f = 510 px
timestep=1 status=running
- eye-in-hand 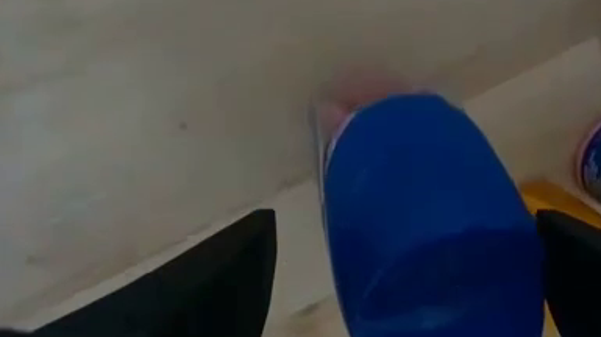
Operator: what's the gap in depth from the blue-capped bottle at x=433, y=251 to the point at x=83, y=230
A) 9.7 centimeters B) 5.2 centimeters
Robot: A
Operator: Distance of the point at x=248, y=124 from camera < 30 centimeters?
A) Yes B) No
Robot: A
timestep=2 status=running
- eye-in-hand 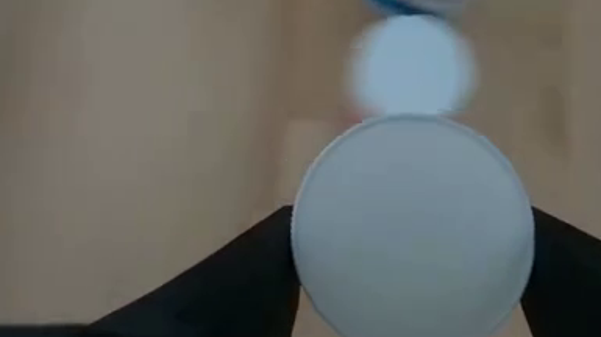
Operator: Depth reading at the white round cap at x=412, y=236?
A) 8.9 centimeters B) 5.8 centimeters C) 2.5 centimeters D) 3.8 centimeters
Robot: A
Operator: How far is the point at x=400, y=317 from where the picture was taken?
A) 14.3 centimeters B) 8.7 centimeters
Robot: B
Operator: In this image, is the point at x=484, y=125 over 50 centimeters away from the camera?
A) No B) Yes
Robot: A
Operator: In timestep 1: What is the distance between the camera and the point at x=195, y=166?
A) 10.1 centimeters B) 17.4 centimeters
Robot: B
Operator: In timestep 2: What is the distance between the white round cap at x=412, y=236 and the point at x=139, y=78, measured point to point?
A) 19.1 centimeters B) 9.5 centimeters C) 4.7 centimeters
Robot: A
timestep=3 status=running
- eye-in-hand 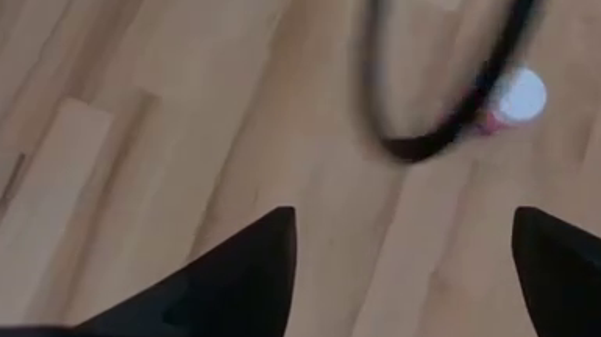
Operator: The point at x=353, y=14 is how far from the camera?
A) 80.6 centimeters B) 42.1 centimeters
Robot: B
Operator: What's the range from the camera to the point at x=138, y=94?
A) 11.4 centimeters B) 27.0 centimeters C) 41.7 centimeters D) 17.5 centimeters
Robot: C
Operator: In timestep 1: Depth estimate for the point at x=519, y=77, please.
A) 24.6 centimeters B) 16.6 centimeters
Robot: B
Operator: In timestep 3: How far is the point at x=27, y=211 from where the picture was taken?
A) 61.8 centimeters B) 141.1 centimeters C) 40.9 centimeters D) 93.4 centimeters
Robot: C
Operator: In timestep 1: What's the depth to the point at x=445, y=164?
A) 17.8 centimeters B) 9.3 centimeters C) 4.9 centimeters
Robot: B
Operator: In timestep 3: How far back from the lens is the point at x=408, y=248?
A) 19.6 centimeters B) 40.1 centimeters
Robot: B
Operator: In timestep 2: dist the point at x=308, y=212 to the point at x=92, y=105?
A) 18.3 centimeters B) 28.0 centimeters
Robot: A
